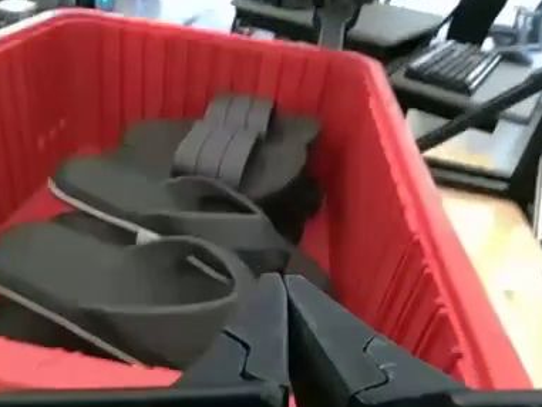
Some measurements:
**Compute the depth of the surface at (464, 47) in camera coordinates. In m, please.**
The surface at (464, 47) sits about 1.421m away.

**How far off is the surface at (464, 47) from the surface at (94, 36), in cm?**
It comes to 117.5cm.

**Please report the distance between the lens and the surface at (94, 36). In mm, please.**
613mm from the camera.

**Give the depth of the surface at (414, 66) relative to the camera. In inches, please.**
That's 44.8in.

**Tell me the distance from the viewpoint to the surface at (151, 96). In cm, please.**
That's 65.1cm.

